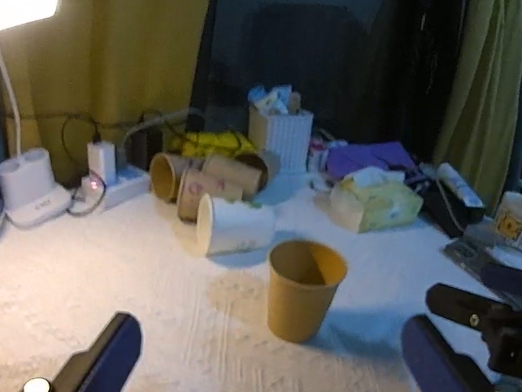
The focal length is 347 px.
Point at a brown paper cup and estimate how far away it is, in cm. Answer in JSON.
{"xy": [303, 290], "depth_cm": 27.3}
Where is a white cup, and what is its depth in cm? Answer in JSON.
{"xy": [236, 225], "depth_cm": 39.3}
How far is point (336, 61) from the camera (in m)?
0.982
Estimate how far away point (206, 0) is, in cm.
46.3
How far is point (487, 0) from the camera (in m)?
0.785
